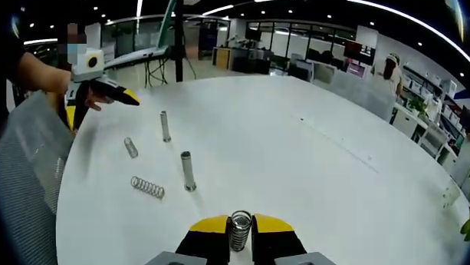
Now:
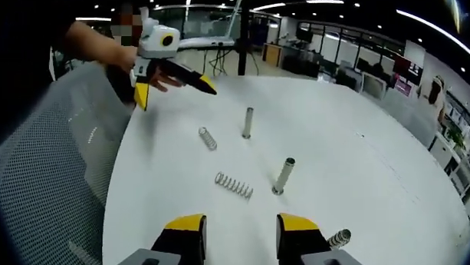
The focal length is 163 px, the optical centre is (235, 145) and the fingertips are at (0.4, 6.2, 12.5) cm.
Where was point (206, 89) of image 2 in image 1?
[131, 101]
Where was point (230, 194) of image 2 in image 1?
[146, 196]
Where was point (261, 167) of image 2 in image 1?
[177, 166]
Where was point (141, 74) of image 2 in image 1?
[71, 98]
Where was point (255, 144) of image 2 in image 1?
[174, 146]
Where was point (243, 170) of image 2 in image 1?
[159, 172]
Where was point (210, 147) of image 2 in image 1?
[132, 155]
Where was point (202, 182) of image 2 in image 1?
[123, 188]
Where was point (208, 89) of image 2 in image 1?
[132, 101]
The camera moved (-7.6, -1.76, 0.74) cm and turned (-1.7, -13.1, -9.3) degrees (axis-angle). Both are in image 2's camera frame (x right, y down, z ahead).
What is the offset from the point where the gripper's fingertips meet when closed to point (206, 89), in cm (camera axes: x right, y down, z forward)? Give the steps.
In image 1: (131, 101)
Lens distortion: too large to triangulate
Depth by eye ≈ 30.5 cm
Right of the camera ≈ -5.8 cm
Down from the camera ≈ -11.0 cm
From the fingertips = (right, down, depth) - fingertips = (-5.8, -11.0, 30.5) - (0.4, 6.2, 12.5) = (-6.2, -17.2, 18.0) cm
Between the fingers? no
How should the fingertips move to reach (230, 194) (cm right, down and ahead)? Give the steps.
In image 1: (146, 196)
Lens distortion: too large to triangulate
Depth by eye ≈ 20.1 cm
Right of the camera ≈ -0.7 cm
Down from the camera ≈ 6.3 cm
From the fingertips = (right, down, depth) - fingertips = (-0.7, 6.3, 20.1) - (0.4, 6.2, 12.5) = (-1.1, 0.1, 7.6) cm
Between the fingers? no
